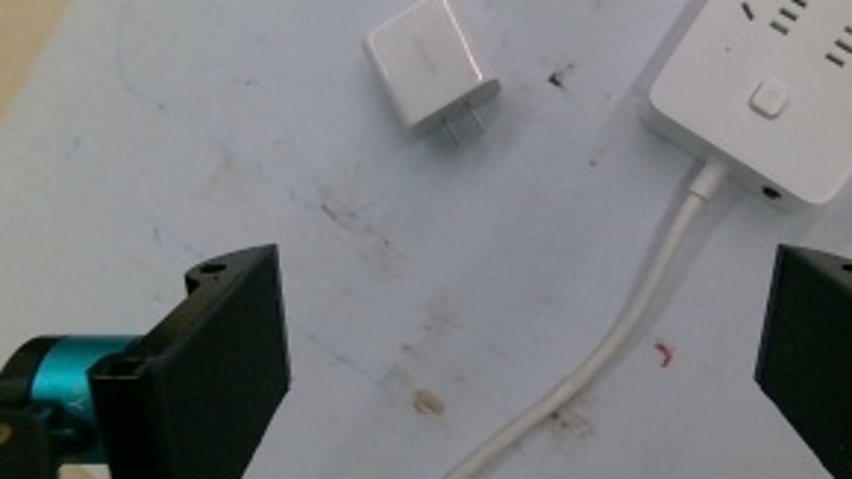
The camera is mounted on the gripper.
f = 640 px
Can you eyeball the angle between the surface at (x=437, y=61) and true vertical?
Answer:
About 89°.
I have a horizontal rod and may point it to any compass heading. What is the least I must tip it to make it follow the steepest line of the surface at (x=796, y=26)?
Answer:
About 1°.
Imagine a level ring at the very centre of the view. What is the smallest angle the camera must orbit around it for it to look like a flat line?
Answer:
About 77°.
